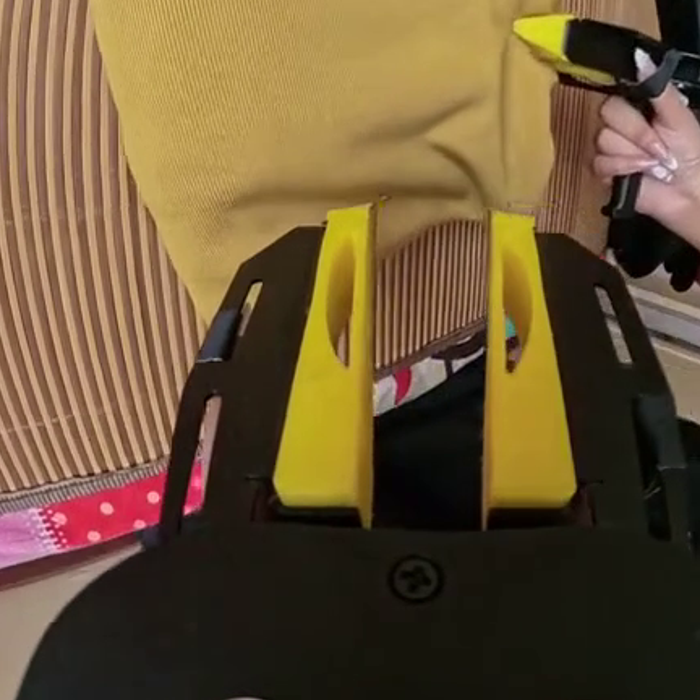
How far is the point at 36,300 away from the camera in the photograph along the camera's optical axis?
193mm

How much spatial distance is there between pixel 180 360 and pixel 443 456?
0.721 ft

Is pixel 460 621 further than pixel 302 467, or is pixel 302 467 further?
pixel 302 467

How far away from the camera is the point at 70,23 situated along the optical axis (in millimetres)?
143

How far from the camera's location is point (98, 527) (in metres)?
0.258

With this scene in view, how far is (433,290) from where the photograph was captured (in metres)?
0.370

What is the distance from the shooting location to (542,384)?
79 millimetres

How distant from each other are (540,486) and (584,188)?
0.569 meters

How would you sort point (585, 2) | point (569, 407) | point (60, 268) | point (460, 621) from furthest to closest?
point (585, 2) > point (60, 268) > point (569, 407) > point (460, 621)

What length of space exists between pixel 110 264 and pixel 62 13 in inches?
4.56

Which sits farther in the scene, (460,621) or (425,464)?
(425,464)

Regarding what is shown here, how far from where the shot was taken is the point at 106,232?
19.8 centimetres

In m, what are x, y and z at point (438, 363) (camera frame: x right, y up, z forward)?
(0.079, -0.014, 0.410)

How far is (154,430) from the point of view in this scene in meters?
0.259

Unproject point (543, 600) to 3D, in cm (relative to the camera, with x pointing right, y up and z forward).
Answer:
(2.2, -3.3, 5.1)

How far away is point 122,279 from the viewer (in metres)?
0.213

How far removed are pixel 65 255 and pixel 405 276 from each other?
23.1 centimetres

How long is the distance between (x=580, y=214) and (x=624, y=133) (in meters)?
0.301

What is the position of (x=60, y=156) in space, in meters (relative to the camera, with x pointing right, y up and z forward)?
(-0.132, 0.075, 0.171)

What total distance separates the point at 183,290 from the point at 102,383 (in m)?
0.066

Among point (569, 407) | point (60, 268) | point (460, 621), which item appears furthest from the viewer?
point (60, 268)

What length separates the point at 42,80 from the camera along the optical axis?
150 mm

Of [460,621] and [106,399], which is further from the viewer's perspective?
[106,399]
